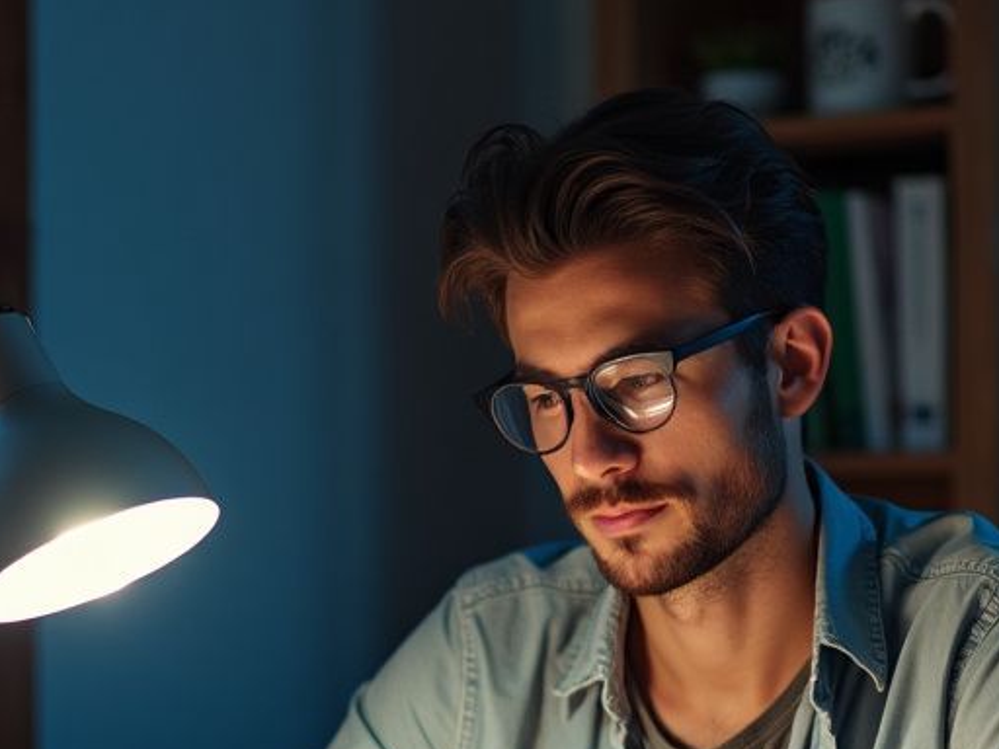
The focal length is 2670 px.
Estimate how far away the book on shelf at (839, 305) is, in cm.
313.5
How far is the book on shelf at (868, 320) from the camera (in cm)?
309.2
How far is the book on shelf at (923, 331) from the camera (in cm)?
305.1
